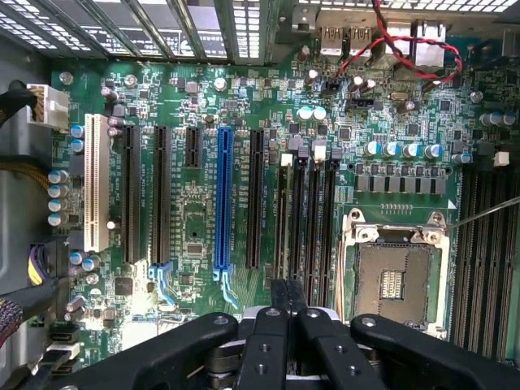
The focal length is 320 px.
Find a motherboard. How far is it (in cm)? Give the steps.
Location: (214, 182)
Edge pixels: (51, 214), (462, 186)
Size in the image = sqrt((462 - 51)^2 + (214 - 186)^2) = 412 px
Physical size ≈ 27.1 cm
Distance from the camera = focal length * physical size / size in the image = 320 * 27.1 / 412 = 21.0 cm
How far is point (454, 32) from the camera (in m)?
0.191
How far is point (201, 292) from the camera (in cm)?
21.5
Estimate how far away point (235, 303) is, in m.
0.201
